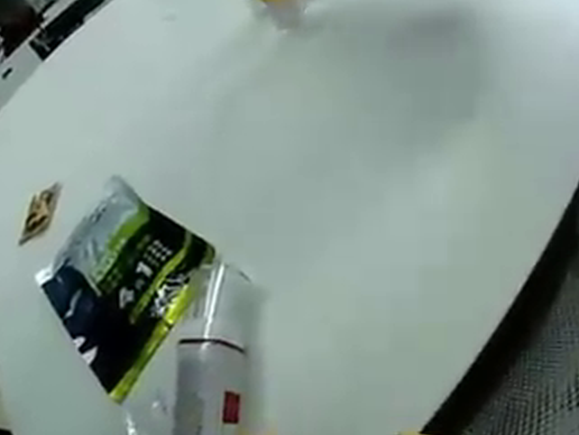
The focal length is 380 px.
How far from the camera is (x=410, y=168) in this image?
0.21 metres

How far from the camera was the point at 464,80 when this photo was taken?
24.2 centimetres

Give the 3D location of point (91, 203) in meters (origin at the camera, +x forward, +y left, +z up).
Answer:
(0.320, 0.185, 0.018)

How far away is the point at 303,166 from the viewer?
244 mm

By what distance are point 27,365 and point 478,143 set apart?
1.251ft

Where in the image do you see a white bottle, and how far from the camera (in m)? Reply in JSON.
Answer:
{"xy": [211, 365], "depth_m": 0.164}

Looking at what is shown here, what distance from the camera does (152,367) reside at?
0.20 metres

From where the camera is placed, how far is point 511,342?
150 millimetres

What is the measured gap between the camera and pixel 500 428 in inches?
5.12

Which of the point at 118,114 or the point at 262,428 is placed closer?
the point at 262,428

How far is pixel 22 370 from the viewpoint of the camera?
0.25m

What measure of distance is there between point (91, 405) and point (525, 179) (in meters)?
0.31

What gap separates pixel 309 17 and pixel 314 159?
0.693ft

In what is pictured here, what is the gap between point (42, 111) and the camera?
562 millimetres

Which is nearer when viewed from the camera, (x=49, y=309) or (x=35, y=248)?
(x=49, y=309)

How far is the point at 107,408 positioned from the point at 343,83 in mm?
282

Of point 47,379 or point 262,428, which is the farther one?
point 47,379

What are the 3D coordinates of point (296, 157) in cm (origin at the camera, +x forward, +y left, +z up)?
(25.0, -0.4, 3.9)
